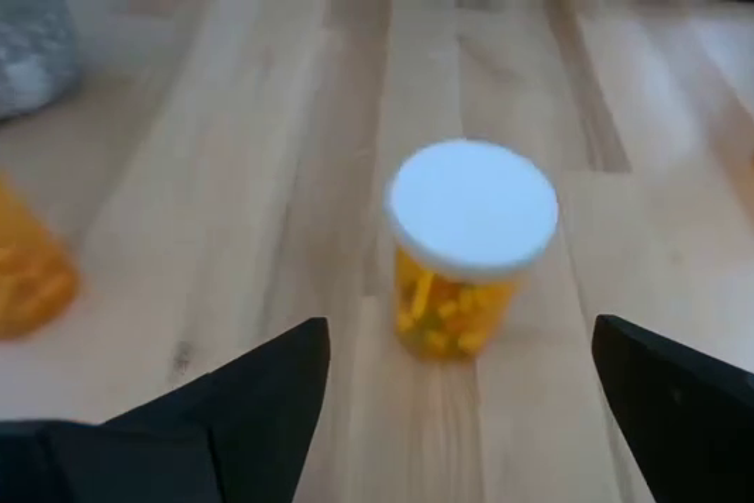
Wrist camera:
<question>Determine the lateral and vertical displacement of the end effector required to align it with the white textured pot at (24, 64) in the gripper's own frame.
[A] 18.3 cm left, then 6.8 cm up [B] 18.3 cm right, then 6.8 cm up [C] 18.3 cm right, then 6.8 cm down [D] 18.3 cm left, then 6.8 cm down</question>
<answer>A</answer>
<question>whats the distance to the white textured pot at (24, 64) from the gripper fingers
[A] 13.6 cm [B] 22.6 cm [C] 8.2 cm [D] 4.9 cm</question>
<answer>B</answer>
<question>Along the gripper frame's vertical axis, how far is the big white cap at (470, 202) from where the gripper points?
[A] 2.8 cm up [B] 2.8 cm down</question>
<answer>A</answer>
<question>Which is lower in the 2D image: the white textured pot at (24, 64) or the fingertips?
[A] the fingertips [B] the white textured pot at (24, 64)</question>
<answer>A</answer>
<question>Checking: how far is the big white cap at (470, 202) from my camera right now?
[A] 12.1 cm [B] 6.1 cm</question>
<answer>A</answer>
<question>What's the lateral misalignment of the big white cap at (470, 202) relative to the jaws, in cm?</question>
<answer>0.2 cm right</answer>
